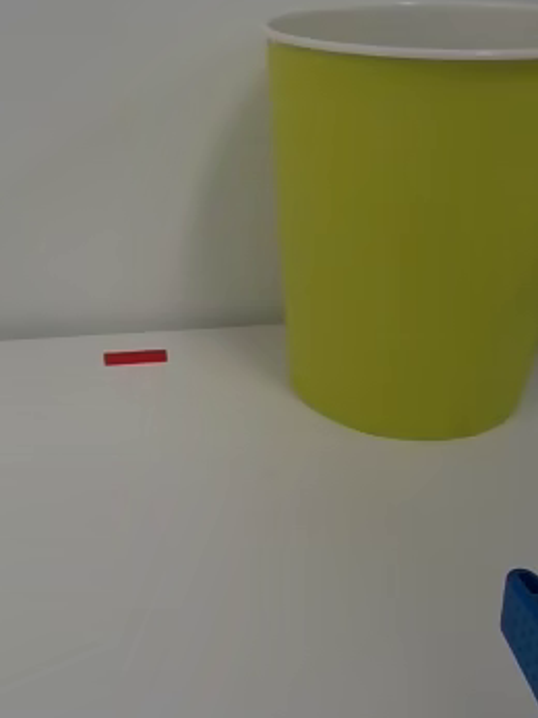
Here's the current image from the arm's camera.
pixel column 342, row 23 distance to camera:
53.5 cm
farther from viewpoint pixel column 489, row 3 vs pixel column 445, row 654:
pixel column 489, row 3
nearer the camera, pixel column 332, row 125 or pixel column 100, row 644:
pixel column 100, row 644
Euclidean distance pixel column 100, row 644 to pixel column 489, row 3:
47.7 cm
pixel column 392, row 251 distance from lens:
43.9 cm
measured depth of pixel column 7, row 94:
53.7 cm
